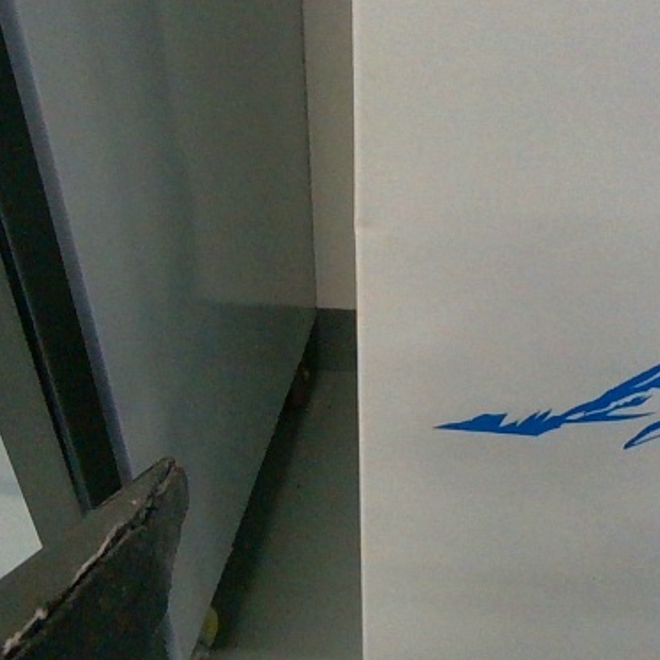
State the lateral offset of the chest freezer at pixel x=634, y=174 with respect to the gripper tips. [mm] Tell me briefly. Close to 71 millimetres to the right.
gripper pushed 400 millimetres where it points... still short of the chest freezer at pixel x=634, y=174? No
